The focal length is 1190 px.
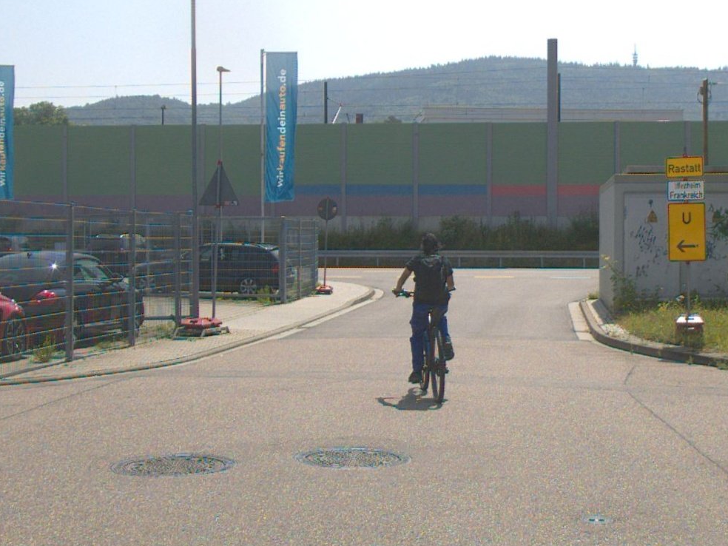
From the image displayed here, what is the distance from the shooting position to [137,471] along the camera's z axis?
8.11m

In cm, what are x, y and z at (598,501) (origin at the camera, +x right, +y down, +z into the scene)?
(143, 133, 723)

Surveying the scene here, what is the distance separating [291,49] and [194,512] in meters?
36.8

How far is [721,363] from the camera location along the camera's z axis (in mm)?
16267

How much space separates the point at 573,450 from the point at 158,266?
1269cm

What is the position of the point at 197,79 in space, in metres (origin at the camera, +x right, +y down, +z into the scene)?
(-3.06, -3.41, 22.24)

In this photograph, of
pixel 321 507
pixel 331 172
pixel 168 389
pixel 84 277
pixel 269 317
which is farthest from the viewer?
pixel 331 172

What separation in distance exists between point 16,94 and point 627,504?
4406 cm

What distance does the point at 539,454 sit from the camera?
8872 millimetres

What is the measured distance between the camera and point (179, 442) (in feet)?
30.4

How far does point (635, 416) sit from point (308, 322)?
1506 centimetres

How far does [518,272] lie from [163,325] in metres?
26.1

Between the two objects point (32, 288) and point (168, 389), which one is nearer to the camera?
point (168, 389)

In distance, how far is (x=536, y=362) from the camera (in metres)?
16.1

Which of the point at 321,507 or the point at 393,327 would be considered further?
the point at 393,327

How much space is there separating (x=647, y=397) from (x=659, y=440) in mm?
2882

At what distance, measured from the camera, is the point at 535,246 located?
59.0m

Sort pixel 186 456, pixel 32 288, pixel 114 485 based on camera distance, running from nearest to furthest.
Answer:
pixel 114 485
pixel 186 456
pixel 32 288

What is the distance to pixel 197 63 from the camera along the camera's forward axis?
877 inches

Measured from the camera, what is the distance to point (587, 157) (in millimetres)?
59615

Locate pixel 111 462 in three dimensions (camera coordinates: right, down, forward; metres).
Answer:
(-1.75, 1.25, 8.42)

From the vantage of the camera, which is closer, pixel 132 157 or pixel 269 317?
pixel 269 317

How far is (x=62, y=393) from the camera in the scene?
12.9 metres
